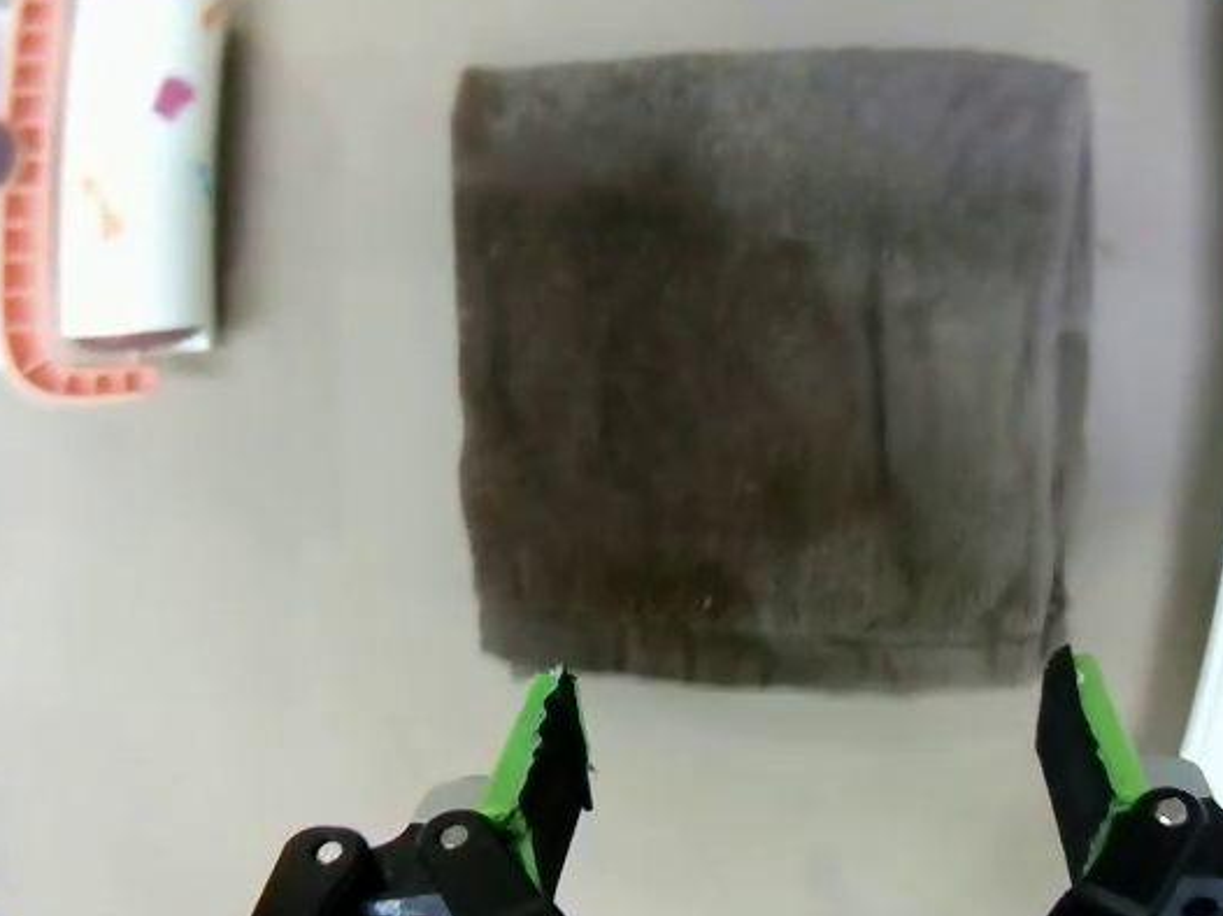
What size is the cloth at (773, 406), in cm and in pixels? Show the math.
Physical size ≈ 15.5 cm
Edge pixels: (773, 52), (773, 684)
Apparent size = 684 − 52 = 632 px
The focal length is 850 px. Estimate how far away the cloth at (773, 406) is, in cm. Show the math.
Depth = focal length × physical size / apparent size = 850 × 15.5 / 632 = 20.8 cm
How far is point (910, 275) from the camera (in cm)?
18.9
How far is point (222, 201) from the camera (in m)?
0.234
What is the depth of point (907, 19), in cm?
19.2
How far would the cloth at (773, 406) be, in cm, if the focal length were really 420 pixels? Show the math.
Depth = focal length × physical size / apparent size = 420 × 15.5 / 632 = 10.3 cm
